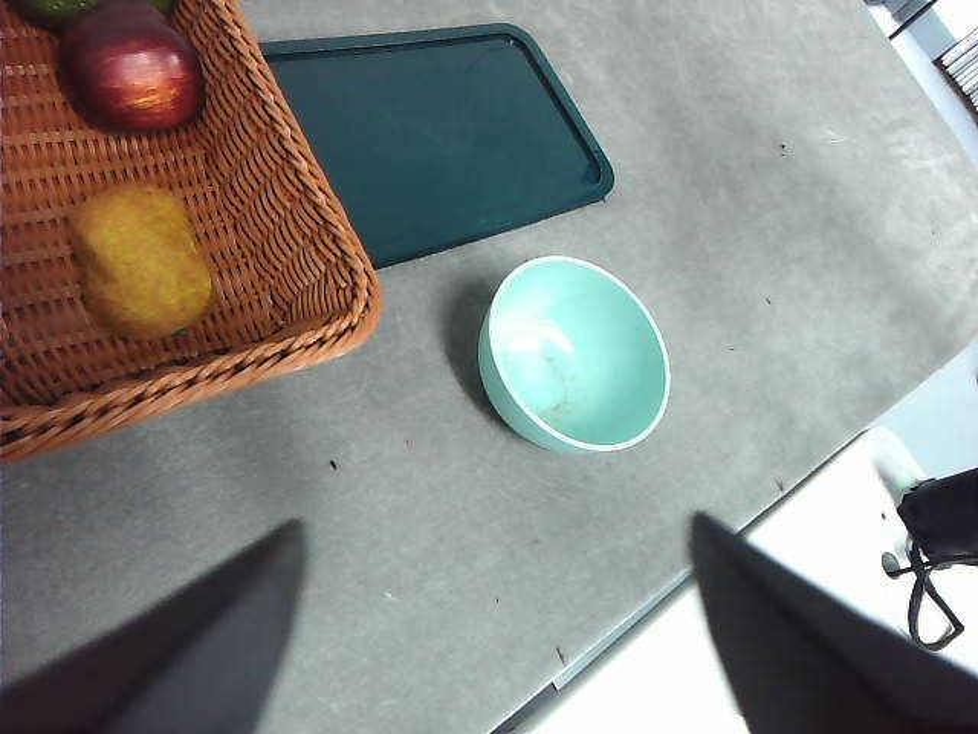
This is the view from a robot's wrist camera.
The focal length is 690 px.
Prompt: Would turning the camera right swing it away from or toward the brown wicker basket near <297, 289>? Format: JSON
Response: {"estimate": "away from"}

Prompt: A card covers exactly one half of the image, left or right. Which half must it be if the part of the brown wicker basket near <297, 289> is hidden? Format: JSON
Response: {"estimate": "left"}

